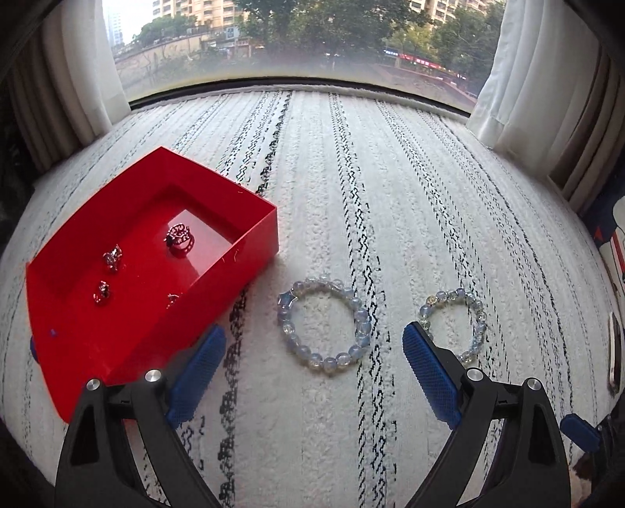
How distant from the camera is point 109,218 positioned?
0.605 ft

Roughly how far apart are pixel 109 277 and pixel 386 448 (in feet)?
0.878

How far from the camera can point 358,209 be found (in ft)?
0.768

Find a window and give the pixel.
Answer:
(297, 39)

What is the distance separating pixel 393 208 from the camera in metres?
0.238

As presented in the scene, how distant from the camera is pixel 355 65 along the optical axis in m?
0.416

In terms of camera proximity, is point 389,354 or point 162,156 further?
point 162,156

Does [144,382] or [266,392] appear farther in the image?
[266,392]

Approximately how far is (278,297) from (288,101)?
41.4 centimetres

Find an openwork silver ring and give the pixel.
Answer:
(179, 238)

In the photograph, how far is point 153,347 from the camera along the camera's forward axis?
0.355 feet

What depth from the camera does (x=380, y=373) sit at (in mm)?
147

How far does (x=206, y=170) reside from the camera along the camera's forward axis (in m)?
0.174

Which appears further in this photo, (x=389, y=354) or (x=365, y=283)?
(x=365, y=283)

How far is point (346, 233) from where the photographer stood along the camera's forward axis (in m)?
0.214

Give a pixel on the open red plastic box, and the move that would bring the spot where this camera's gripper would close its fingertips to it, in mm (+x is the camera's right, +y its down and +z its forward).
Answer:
(250, 250), offset (-39, -41, 22)

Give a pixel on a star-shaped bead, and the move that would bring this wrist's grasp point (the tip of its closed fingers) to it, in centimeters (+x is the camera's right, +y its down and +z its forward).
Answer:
(286, 299), offset (-1.7, -0.7, 3.8)

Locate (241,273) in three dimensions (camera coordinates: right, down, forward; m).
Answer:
(-0.047, 0.009, 0.158)

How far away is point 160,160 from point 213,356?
22.6 cm

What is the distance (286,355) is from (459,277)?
6.65 inches

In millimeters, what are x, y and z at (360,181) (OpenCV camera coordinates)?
(56, -89, 260)
